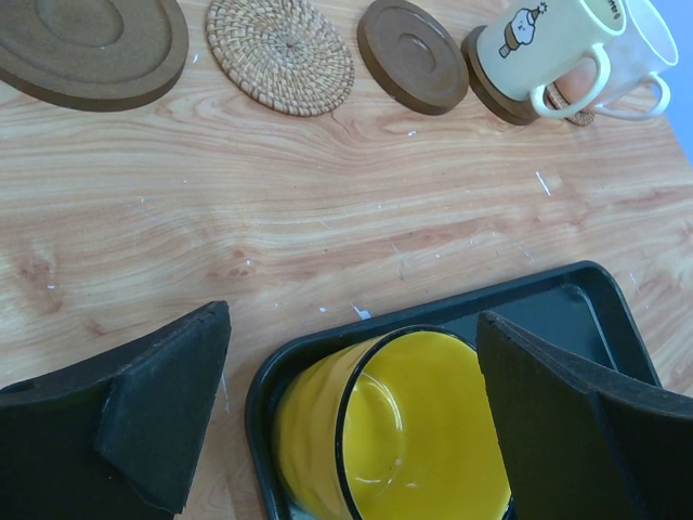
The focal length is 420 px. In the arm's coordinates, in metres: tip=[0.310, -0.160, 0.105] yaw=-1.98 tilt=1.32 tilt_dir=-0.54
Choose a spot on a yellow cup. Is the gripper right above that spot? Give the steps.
Yellow cup: at (386, 432)
Spot straight below the gripper: (284, 352)
Offset right in the picture ≈ 0.069 m
Offset up in the picture ≈ -0.033 m
Picture right, in the arm's axes = (cos(yaw), sin(yaw)) = (cos(-1.98), sin(-1.98)) = (-0.398, -0.917)
Picture up, in the arm's axes = (-sin(yaw), cos(yaw)) = (0.917, -0.398)
Move = offset right × picture right + offset up × picture up = 0.069 × (-0.398, -0.917) + (-0.033) × (0.917, -0.398) = (-0.058, -0.050) m
Target = tip + move = (0.310, -0.160) + (-0.058, -0.050) = (0.252, -0.210) m
Length of the move = √((-0.058)² + (-0.050)²) = 0.077 m
Lined up (within 0.02 m)? 0.077 ≥ 0.02, so no
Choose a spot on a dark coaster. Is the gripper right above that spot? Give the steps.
Dark coaster: at (413, 56)
Spot straight below the gripper: (284, 352)
Offset right in the picture ≈ 0.090 m
Offset up in the picture ≈ 0.262 m
Picture right, in the arm's axes = (cos(yaw), sin(yaw)) = (cos(-1.98), sin(-1.98)) = (-0.398, -0.917)
Picture up, in the arm's axes = (-sin(yaw), cos(yaw)) = (0.917, -0.398)
Move = offset right × picture right + offset up × picture up = 0.090 × (-0.398, -0.917) + 0.262 × (0.917, -0.398) = (0.204, -0.187) m
Target = tip + move = (0.310, -0.160) + (0.204, -0.187) = (0.514, -0.347) m
Length of the move = √(0.204² + (-0.187)²) = 0.277 m
Lined up (within 0.02 m)? 0.277 ≥ 0.02, so no
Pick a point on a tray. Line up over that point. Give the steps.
Tray: at (574, 306)
Spot straight below the gripper: (284, 352)
Offset right in the picture ≈ 0.268 m
Offset up in the picture ≈ 0.077 m
Picture right, in the arm's axes = (cos(yaw), sin(yaw)) = (cos(-1.98), sin(-1.98)) = (-0.398, -0.917)
Picture up, in the arm's axes = (-sin(yaw), cos(yaw)) = (0.917, -0.398)
Move = offset right × picture right + offset up × picture up = 0.268 × (-0.398, -0.917) + 0.077 × (0.917, -0.398) = (-0.036, -0.276) m
Target = tip + move = (0.310, -0.160) + (-0.036, -0.276) = (0.274, -0.436) m
Length of the move = √((-0.036)² + (-0.276)²) = 0.278 m
Lined up to begin with (within 0.02 m)? 0.278 ≥ 0.02, so no
